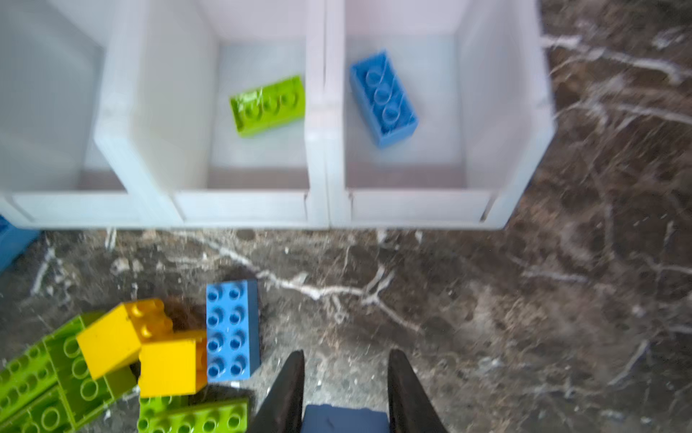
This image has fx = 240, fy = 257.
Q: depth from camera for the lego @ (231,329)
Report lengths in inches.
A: About 7.1 inches
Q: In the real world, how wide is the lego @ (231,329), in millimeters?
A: About 36 millimeters
